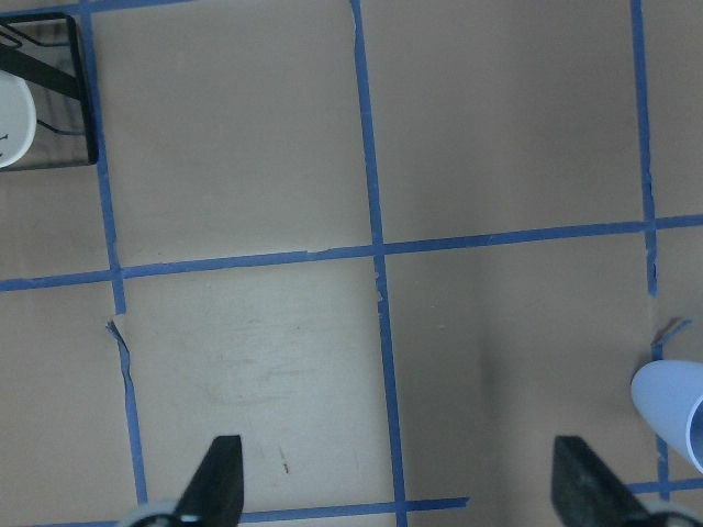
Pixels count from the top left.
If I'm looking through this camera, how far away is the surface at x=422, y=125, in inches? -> ~17.5 in
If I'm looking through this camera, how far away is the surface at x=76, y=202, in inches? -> ~18.0 in
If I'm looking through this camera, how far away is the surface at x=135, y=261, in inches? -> ~18.1 in
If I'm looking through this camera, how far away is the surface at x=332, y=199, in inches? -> ~17.8 in
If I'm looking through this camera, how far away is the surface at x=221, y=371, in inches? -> ~18.2 in
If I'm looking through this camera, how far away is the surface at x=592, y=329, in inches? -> ~17.8 in
